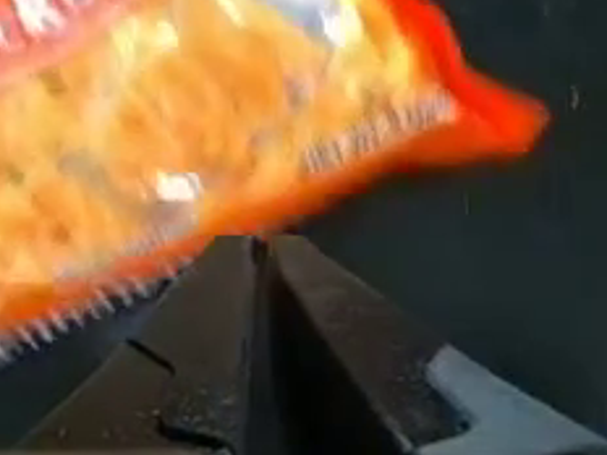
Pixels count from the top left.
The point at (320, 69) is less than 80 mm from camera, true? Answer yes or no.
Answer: no
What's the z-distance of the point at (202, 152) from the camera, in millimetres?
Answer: 150 mm
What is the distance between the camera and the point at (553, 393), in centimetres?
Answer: 17.4 cm
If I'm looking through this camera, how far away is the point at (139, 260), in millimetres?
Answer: 151 mm
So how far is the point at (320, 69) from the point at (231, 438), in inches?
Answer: 3.8 in
